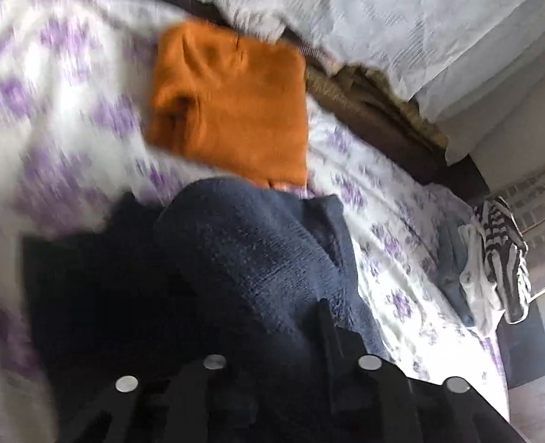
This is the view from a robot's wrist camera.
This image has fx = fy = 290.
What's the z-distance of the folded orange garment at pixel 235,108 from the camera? 25.0 cm
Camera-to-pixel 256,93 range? 27.2 cm
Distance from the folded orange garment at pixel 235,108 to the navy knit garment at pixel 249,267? 18.7 cm
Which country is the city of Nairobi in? Nairobi is in Kenya.
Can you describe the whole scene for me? Dark fabric is bunched up on a white surface with a purple floral pattern, with dark gripper parts with round metal fasteners in front of it. A folded orange cloth lies behind it, and more folded fabrics, including a black and white striped one, are off to the right. White material and a brown strip run along the top.
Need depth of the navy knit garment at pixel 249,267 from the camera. 11.1 cm
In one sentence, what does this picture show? It shows a gripper at a piece of dark fabric on a purple-flowered white surface, with an orange folded cloth and other fabrics nearby.
